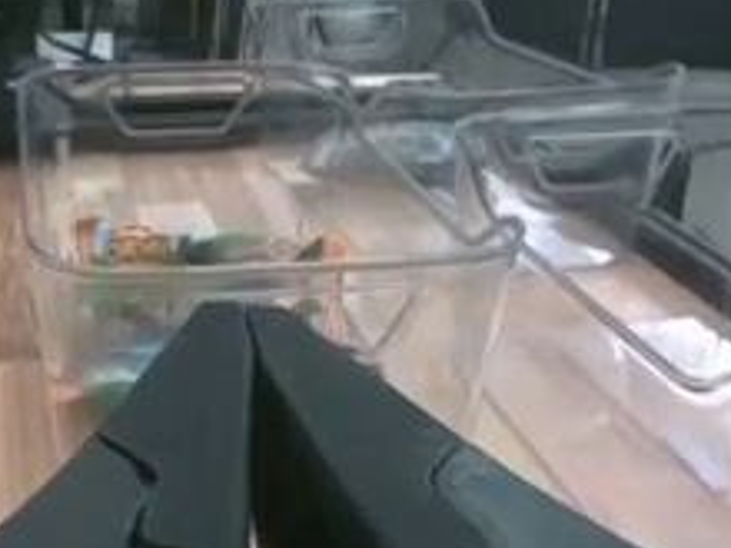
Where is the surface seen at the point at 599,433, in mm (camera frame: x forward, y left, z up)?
(474, -90, -63)

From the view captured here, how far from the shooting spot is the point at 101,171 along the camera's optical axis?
706 millimetres

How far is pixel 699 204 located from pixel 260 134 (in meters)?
0.29

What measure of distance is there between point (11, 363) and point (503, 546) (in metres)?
0.44

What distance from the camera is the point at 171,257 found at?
52.1 centimetres

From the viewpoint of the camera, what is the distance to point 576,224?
67.9 cm

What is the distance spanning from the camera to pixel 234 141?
78.2 cm

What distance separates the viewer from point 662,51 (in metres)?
4.04

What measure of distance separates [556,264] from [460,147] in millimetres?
112

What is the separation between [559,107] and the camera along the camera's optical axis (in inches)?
27.01

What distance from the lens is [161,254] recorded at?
1.713ft

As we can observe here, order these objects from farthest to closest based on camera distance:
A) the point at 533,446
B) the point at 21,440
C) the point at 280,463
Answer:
the point at 533,446 > the point at 21,440 > the point at 280,463

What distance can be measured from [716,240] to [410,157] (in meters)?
0.18

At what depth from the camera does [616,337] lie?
0.53 metres

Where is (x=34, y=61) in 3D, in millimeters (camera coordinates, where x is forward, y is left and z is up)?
(728, 232, 149)

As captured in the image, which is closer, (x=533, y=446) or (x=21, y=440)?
(x=21, y=440)

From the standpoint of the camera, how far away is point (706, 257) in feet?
2.02

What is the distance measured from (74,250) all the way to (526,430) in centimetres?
26.1

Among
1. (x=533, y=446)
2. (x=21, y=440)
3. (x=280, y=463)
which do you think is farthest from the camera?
(x=533, y=446)

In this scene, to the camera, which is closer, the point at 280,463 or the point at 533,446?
the point at 280,463

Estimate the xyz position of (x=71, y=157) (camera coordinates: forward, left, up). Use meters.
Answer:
(0.730, 0.205, 0.080)

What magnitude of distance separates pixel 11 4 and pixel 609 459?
1.546 feet
